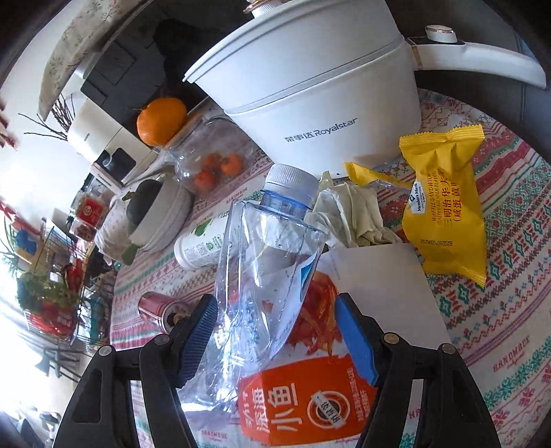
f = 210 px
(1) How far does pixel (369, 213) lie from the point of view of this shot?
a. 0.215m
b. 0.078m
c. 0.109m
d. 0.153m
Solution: d.
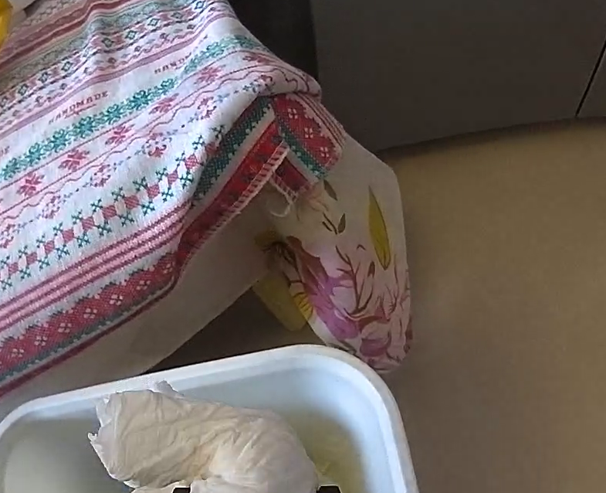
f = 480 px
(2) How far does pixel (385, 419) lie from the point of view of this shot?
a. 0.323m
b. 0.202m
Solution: b.
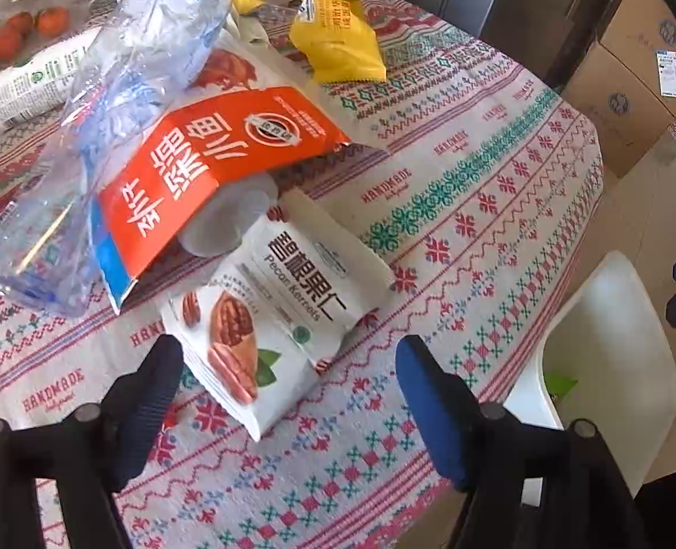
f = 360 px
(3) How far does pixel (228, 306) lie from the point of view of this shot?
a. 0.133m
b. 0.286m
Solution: a.
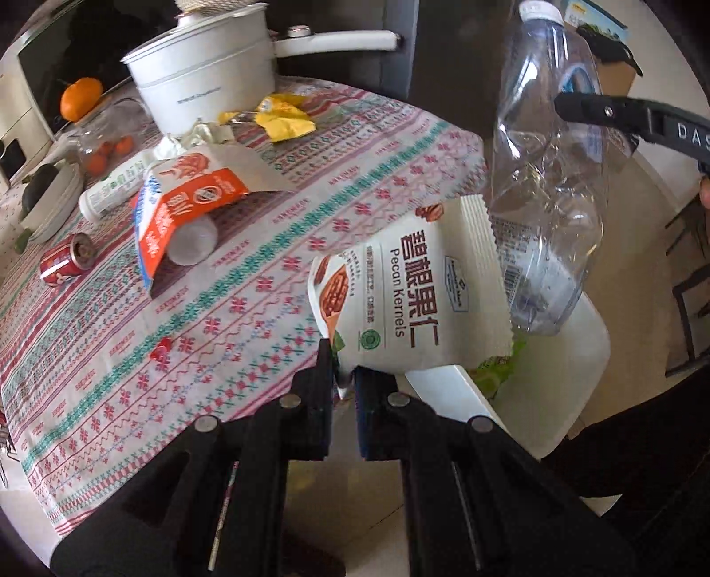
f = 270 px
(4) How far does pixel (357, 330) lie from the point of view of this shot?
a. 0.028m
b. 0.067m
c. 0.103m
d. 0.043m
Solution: c.
